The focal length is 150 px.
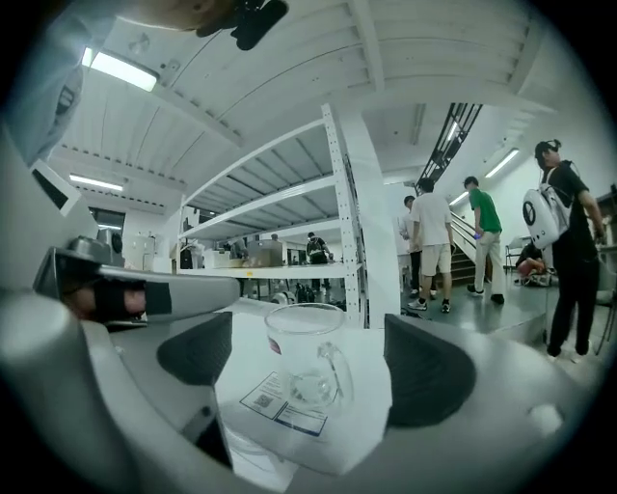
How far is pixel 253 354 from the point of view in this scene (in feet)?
0.685

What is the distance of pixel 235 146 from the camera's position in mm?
1687

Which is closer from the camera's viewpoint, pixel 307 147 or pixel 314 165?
pixel 307 147

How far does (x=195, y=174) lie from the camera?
2.357 metres

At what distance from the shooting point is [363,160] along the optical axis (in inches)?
38.78

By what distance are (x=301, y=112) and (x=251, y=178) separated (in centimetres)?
108.1

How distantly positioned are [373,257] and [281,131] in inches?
70.20

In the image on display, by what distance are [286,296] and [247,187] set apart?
3.987 feet

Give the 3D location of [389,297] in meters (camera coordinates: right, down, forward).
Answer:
(0.550, 0.349, 0.847)

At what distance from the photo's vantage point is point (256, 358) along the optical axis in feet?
0.652

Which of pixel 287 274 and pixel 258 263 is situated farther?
pixel 258 263

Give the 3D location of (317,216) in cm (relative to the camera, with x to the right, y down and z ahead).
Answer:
(10.0, -23.7, 122.2)

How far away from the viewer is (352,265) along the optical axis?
0.565m

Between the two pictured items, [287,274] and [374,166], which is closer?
[287,274]

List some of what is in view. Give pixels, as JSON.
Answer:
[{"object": "cup", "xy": [307, 363]}]

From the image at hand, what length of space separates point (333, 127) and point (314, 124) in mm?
127

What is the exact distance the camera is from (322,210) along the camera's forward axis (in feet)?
3.563

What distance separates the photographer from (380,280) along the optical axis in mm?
886
